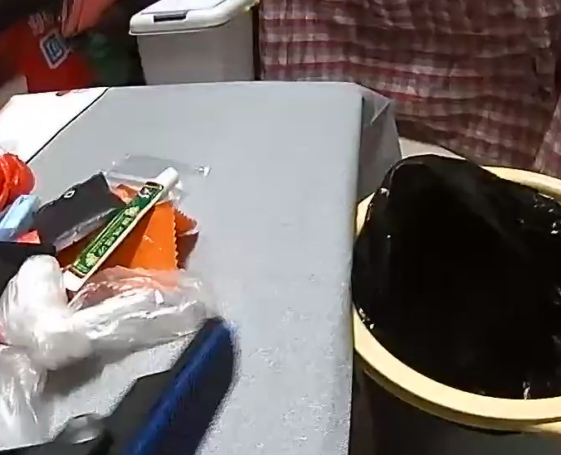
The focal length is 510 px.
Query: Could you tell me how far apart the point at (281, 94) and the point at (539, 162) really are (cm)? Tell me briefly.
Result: Close to 43.9 cm.
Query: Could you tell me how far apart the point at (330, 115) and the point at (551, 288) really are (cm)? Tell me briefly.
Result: Close to 29.1 cm.
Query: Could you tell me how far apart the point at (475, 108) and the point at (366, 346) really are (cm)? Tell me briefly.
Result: Close to 76.5 cm.
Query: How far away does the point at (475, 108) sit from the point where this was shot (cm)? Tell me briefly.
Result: About 93.5 cm from the camera.
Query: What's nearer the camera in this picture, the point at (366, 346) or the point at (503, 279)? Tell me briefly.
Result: The point at (366, 346).
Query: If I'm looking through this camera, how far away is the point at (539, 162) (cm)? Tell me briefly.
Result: Approximately 73.1 cm.
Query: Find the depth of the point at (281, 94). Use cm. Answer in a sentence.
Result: That's 58.1 cm.
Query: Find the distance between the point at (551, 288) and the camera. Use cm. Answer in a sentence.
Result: That's 45.7 cm.
